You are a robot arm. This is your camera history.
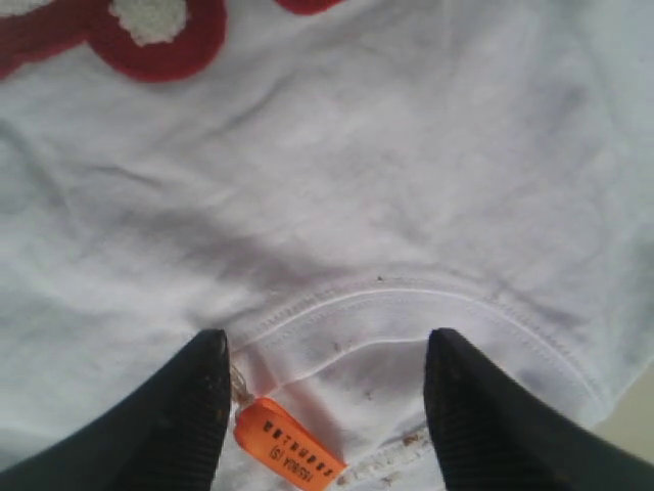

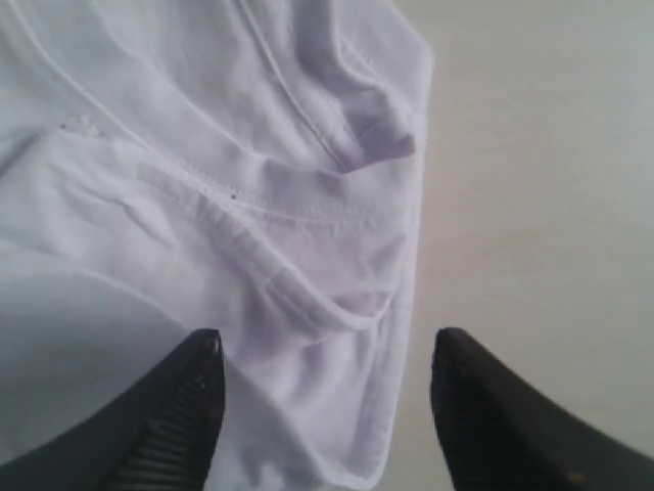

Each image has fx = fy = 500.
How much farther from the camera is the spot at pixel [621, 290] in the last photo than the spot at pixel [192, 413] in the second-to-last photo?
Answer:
0.088 m
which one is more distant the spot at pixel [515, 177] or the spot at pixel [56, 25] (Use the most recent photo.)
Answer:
the spot at pixel [515, 177]
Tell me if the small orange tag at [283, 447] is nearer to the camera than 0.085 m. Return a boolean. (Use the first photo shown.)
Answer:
false
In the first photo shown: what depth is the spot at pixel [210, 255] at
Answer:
about 0.144 m
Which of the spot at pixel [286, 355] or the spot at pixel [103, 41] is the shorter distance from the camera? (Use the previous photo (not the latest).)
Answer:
the spot at pixel [103, 41]
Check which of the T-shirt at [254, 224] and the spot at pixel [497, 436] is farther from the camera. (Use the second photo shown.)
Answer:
the T-shirt at [254, 224]
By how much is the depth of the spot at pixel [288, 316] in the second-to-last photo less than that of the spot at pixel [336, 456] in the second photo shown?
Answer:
0.028 m
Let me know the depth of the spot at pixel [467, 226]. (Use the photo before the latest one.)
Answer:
about 0.165 m
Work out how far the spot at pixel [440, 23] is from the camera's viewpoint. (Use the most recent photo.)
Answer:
about 0.156 m
